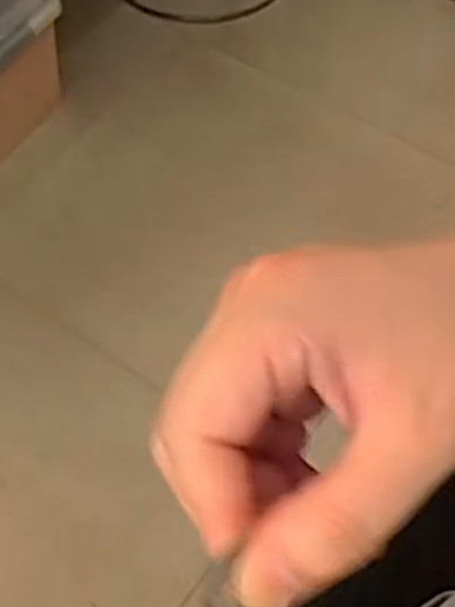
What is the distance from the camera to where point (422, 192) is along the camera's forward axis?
1.31 metres

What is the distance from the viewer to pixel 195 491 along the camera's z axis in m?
0.20

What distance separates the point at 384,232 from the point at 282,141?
0.747 ft

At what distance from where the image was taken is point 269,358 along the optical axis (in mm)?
198

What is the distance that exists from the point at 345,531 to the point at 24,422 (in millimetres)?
919

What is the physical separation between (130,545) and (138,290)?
395mm

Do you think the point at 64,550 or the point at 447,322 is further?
the point at 64,550

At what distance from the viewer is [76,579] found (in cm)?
96.4

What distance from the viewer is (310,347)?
0.20 metres

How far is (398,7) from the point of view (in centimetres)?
153.1

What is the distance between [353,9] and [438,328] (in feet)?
4.66

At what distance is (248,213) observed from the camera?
133.1cm

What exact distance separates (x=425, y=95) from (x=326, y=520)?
129.9 centimetres

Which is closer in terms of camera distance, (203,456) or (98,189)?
(203,456)

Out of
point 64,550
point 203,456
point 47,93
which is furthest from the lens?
point 47,93

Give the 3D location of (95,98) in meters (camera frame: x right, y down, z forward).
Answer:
(-0.220, -0.336, 1.374)

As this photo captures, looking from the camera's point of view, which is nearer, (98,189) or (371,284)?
(371,284)

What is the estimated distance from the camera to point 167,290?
1234mm

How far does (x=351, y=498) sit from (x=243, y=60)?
1.34 m

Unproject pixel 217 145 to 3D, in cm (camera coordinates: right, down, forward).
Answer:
(-1.8, -25.6, 137.3)

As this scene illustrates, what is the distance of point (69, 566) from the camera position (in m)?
0.97

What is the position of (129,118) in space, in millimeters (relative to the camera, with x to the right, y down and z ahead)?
(-165, -302, 1376)

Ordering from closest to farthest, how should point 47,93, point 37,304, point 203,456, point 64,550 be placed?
1. point 203,456
2. point 64,550
3. point 37,304
4. point 47,93
